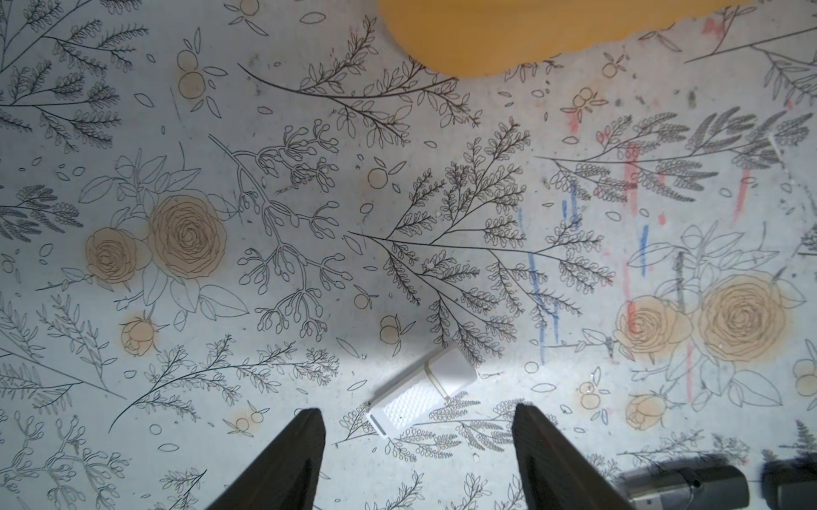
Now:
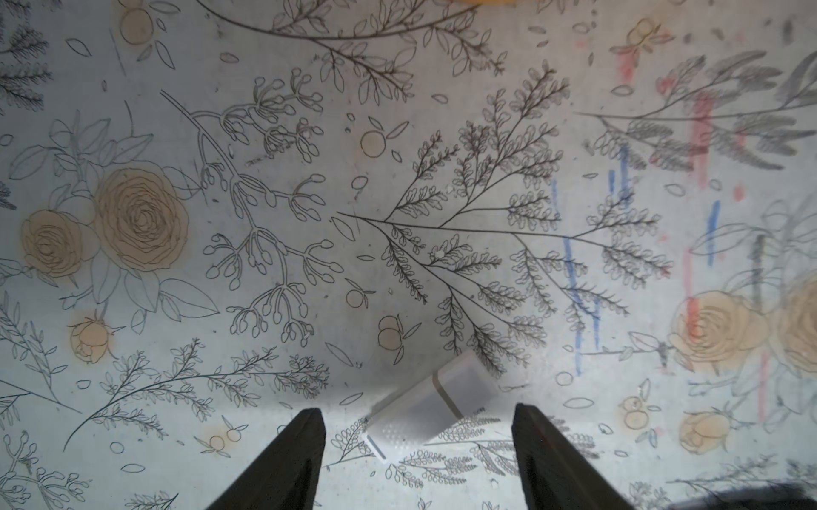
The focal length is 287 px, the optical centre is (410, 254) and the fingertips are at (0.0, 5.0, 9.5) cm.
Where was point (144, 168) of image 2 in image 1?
[192, 195]
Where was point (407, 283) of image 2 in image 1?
[404, 289]
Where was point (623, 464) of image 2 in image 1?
[581, 439]
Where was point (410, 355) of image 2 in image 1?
[406, 348]
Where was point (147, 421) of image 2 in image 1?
[183, 406]
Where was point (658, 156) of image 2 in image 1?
[599, 190]
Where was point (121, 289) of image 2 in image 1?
[167, 293]
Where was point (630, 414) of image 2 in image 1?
[585, 396]
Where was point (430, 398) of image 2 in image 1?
[422, 384]
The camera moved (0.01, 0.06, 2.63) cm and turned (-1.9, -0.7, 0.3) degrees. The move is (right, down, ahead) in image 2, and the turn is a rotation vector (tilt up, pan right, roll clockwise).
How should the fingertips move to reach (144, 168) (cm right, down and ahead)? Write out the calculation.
In image 1: (192, 195)
Lens distortion: small
Corrected for the turn = (192, 195) rotated by (1.9, 0.7, -0.3) degrees = (196, 187)
Disparity in x = 196 - 144 = 52 px
Pixels from centre = 196 - 410 = -214 px
Depth = (focal length · move right - pixels from centre · move ahead) / disparity = (287 · 0.01 - (-214) · 2.63) / 52 = (2.87 - (-562.82)) / 52 = 565.69 / 52 = 10.9 cm
Right of the camera ≈ -10.1 cm
Down from the camera ≈ -3.1 cm
From the fingertips = (right, down, depth) - fingertips = (-10.1, -3.1, 10.9) - (0.0, 5.0, 9.5) = (-10.1, -8.1, 1.4) cm
Is that point where the fingertips would close? no
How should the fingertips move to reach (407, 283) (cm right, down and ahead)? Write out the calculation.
In image 1: (404, 289)
Lens distortion: small
Corrected for the turn = (404, 289) rotated by (1.9, 0.7, -0.3) degrees = (408, 279)
Disparity in y = 279 - 283 = -4 px, too small to triangulate
Depth by eye ≈ 10.9 cm
Right of the camera = (x - centre x) · depth / focal length = (407 - 410) · 10.9 / 287 = -0.1 cm
Down from the camera = (y - centre y) · depth / focal length = (283 - 254) · 10.9 / 287 = 1.1 cm
From the fingertips = (right, down, depth) - fingertips = (-0.1, 1.1, 10.9) - (0.0, 5.0, 9.5) = (-0.1, -3.9, 1.4) cm
Is that point where the fingertips would close? no
